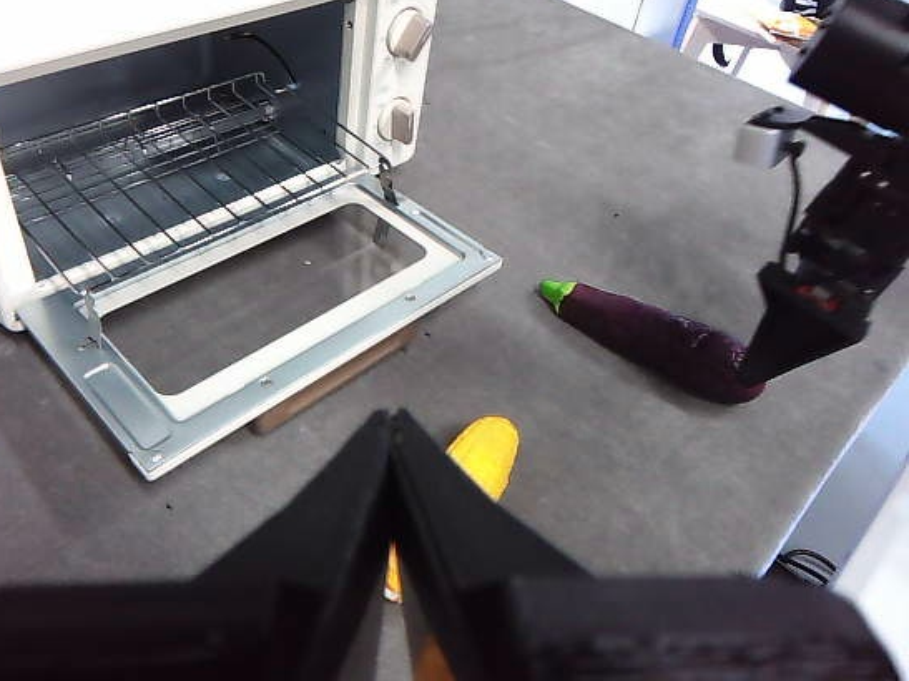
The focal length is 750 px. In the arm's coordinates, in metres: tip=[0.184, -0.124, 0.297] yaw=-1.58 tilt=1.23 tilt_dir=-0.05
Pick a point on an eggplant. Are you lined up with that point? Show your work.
Eggplant: pixel (700, 357)
Spot straight below the gripper: below the image
Offset right in the image ≈ 0.233 m
Offset up in the image ≈ 0.284 m
Image right, in the arm's axes = (cos(yaw), sin(yaw)) = (cos(-1.58), sin(-1.58)) = (-0.009, -1.000)
Image up, in the arm's axes = (-sin(yaw), cos(yaw)) = (1.000, -0.009)
Move = offset right × image right + offset up × image up = 0.233 × (-0.009, -1.000) + 0.284 × (1.000, -0.009) = (0.282, -0.236) m
Goal = tip + move = (0.184, -0.124) + (0.282, -0.236) = (0.466, -0.360) m
Distance to move = √(0.282² + (-0.236)²) = 0.368 m
Lined up (within 0.02 m)? 0.368 ≥ 0.02, so no
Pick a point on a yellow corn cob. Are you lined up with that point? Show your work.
Yellow corn cob: pixel (482, 449)
Spot straight below the gripper: below the image
Offset right in the image ≈ 0.073 m
Offset up in the image ≈ 0.194 m
Image right, in the arm's axes = (cos(yaw), sin(yaw)) = (cos(-1.58), sin(-1.58)) = (-0.009, -1.000)
Image up, in the arm's axes = (-sin(yaw), cos(yaw)) = (1.000, -0.009)
Move = offset right × image right + offset up × image up = 0.073 × (-0.009, -1.000) + 0.194 × (1.000, -0.009) = (0.193, -0.075) m
Goal = tip + move = (0.184, -0.124) + (0.193, -0.075) = (0.377, -0.199) m
Distance to move = √(0.193² + (-0.075)²) = 0.207 m
Lined up (within 0.02 m)? 0.207 ≥ 0.02, so no
